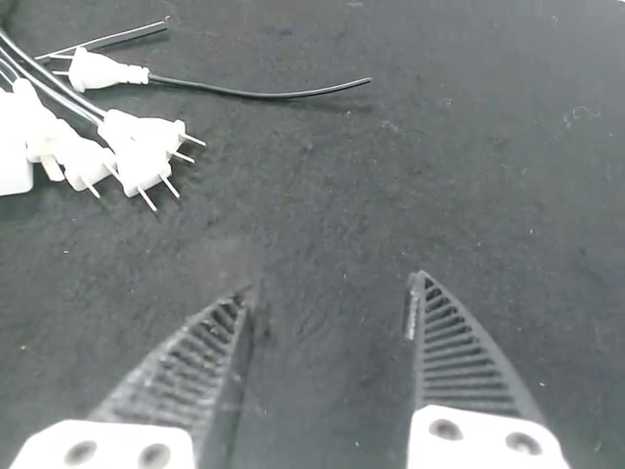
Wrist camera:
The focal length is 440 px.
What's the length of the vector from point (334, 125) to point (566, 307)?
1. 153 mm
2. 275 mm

1

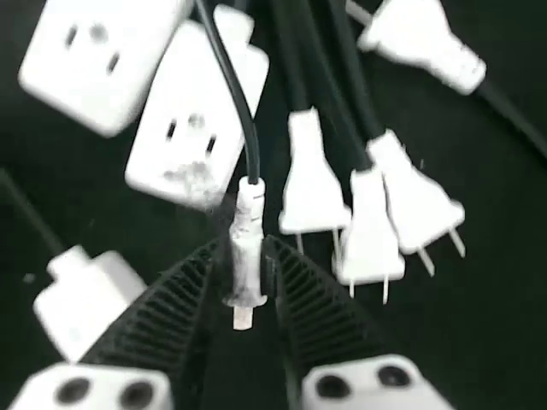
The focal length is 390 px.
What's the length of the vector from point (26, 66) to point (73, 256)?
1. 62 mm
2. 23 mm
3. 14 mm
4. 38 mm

1

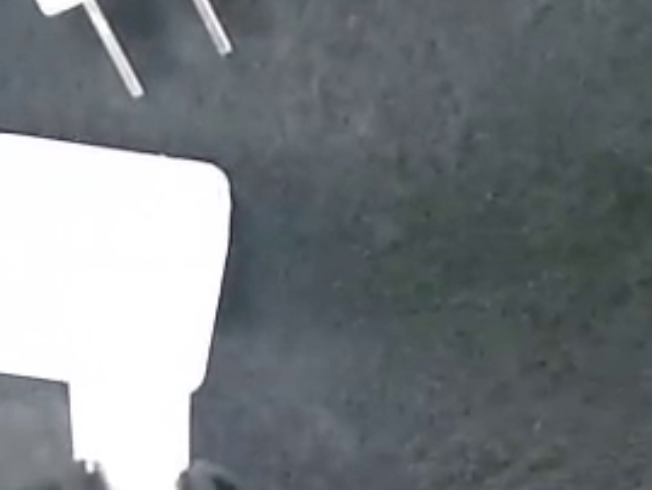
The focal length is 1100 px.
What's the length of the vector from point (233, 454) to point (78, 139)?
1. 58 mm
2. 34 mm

1

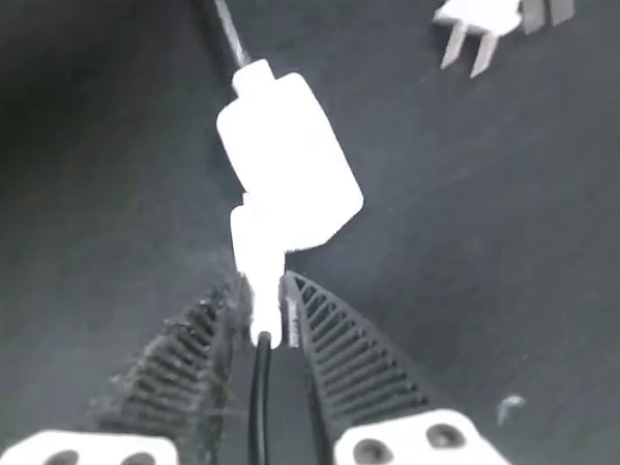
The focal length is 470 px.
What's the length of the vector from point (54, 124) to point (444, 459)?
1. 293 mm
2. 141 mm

2

